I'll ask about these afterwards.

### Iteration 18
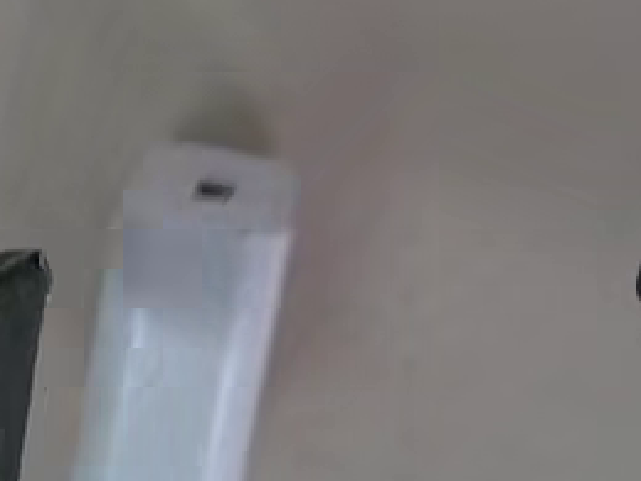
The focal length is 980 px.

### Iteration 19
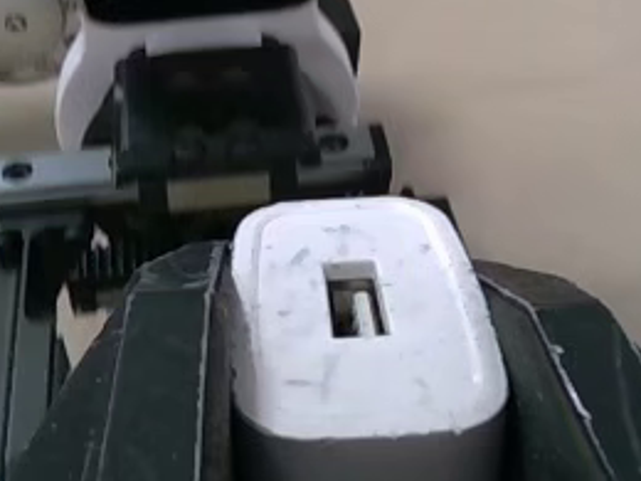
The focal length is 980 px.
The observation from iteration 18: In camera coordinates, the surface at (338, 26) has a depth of 14.1 centimetres.
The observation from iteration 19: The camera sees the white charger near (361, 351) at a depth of 7.9 centimetres.
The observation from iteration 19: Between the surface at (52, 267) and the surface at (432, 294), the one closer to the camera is the surface at (432, 294).
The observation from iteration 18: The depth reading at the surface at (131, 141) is 14.5 centimetres.
